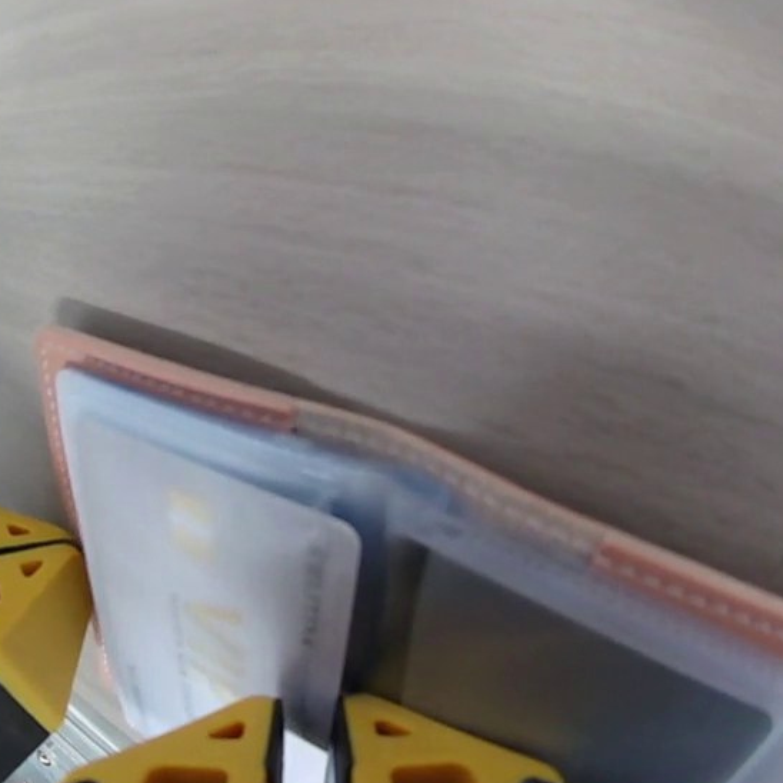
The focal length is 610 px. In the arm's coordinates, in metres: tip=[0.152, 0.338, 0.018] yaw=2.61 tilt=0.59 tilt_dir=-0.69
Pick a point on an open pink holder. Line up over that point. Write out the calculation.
Open pink holder: at (179, 382)
Going straight down, the gripper lands at: (334, 721)
Error right in the image ≈ -0.032 m
Error up in the image ≈ 0.051 m
Image right, in the arm's axes = (cos(yaw), sin(yaw)) = (cos(2.61), sin(2.61)) = (-0.862, 0.507)
Image up, in the arm's axes = (-sin(yaw), cos(yaw)) = (-0.507, -0.862)
Move = error right * image right + error up * image up = -0.032 * (-0.862, 0.507) + 0.051 * (-0.507, -0.862) = (0.002, -0.060) m
Target = tip + move = (0.152, 0.338) + (0.002, -0.060) = (0.154, 0.278) m
Distance to move = sqrt(0.002^2 + (-0.060)^2) = 0.060 m
Already lined up (within 0.02 m)? 0.060 >= 0.02, so no
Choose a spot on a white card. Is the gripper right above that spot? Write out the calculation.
White card: at (222, 596)
Going straight down, the gripper lands at: (334, 721)
Error right in the image ≈ -0.023 m
Error up in the image ≈ 0.017 m
Image right, in the arm's axes = (cos(yaw), sin(yaw)) = (cos(2.61), sin(2.61)) = (-0.862, 0.507)
Image up, in the arm's axes = (-sin(yaw), cos(yaw)) = (-0.507, -0.862)
Move = error right * image right + error up * image up = -0.023 * (-0.862, 0.507) + 0.017 * (-0.507, -0.862) = (0.011, -0.026) m
Target = tip + move = (0.152, 0.338) + (0.011, -0.026) = (0.163, 0.312) m
Distance to move = sqrt(0.011^2 + (-0.026)^2) = 0.028 m
Lined up (within 0.02 m)? 0.028 >= 0.02, so no
